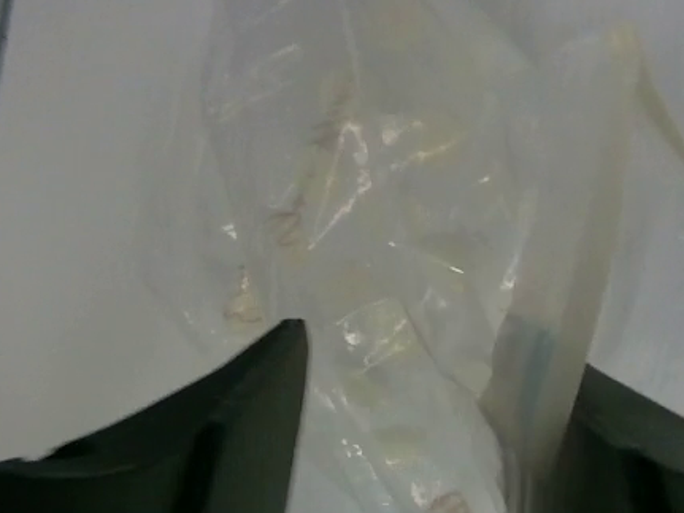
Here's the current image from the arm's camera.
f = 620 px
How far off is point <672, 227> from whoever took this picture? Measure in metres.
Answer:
0.241 metres
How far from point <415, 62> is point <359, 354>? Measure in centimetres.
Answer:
14.0 centimetres
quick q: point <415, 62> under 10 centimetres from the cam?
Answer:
No
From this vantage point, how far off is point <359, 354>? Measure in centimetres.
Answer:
30.0 centimetres
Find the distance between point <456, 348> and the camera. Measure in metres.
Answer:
0.281 metres
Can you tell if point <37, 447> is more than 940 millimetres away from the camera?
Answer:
No
